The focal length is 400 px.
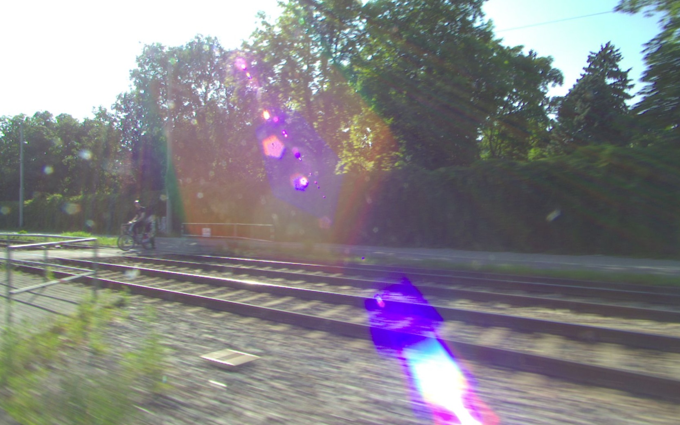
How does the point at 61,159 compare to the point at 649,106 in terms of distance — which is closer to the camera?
the point at 649,106

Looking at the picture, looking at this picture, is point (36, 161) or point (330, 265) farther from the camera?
point (36, 161)

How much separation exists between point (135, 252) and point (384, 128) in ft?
43.2

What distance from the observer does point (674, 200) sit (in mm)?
11504

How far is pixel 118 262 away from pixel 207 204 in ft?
33.7

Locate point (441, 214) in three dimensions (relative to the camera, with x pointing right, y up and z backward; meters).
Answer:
(3.89, -0.08, -15.51)

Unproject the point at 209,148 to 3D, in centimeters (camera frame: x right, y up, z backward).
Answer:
(-980, 460, -3005)

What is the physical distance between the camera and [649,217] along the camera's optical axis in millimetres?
11840

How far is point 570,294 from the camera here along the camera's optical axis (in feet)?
25.2

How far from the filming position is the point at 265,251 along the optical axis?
46.9 ft

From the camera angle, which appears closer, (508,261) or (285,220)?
(508,261)

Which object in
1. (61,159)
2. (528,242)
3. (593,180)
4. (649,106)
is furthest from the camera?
(61,159)

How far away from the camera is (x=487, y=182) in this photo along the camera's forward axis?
47.4 feet

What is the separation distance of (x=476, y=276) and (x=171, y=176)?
21.0 m

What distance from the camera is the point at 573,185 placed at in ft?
42.4

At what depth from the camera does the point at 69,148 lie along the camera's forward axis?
47997 mm

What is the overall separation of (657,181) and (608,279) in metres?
5.25

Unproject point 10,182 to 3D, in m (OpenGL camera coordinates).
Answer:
(-39.11, 3.39, -47.09)

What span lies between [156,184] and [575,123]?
115 ft

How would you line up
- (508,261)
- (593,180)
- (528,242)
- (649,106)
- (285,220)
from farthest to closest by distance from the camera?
(285,220) → (649,106) → (528,242) → (593,180) → (508,261)

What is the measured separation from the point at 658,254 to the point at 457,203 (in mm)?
6059

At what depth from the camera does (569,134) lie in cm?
3631

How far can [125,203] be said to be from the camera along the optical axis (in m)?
28.4
